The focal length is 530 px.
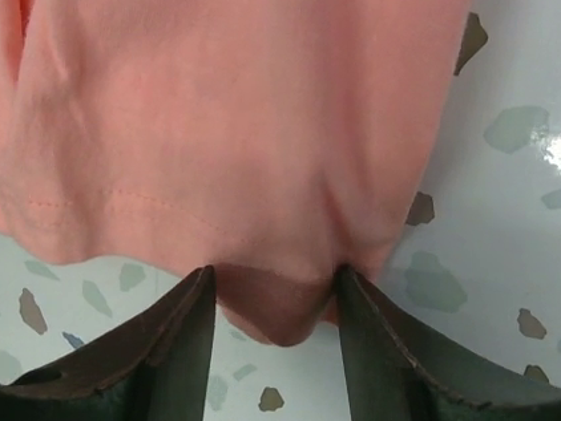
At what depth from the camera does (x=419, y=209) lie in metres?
0.137

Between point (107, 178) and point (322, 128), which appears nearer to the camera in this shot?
point (322, 128)

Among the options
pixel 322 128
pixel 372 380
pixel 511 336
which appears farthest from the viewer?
pixel 511 336

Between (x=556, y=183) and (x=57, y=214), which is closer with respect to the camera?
(x=556, y=183)

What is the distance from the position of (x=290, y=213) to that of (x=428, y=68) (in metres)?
0.047

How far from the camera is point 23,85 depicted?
5.35 inches

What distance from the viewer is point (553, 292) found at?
0.134 m

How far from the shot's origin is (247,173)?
0.437ft

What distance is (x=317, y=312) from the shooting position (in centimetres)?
14.9

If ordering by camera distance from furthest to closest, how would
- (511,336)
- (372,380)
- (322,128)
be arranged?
(511,336)
(322,128)
(372,380)

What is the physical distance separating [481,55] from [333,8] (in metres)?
0.035

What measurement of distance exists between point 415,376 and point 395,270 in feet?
0.248

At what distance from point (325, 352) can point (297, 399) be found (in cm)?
2.4

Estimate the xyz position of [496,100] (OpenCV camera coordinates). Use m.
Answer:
(0.050, -0.025, 0.121)

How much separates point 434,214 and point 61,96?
0.334ft

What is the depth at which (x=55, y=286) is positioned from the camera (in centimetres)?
19.4

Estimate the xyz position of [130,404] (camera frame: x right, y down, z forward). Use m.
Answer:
(-0.018, 0.024, 0.063)

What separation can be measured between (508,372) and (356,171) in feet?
0.210

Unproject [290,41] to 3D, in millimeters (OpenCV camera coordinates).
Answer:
(2, -37, 116)

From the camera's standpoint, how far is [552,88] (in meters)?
0.116

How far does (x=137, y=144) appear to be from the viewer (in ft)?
0.465

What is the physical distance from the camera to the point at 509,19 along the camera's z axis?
113 millimetres

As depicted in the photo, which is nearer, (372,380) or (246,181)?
(372,380)
